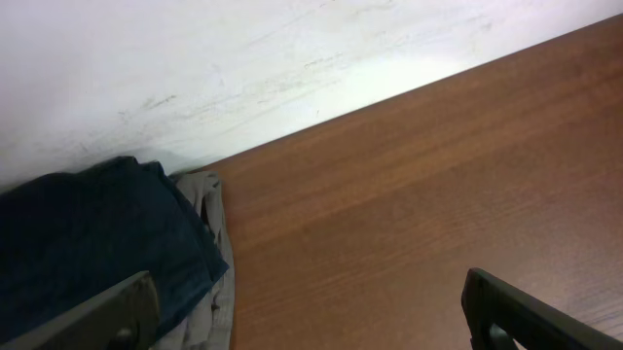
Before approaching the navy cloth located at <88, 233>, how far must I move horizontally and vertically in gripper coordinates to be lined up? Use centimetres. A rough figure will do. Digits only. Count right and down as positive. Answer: -29, 17
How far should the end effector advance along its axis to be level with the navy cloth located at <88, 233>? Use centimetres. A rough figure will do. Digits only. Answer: 25
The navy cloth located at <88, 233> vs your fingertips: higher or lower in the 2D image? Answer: higher
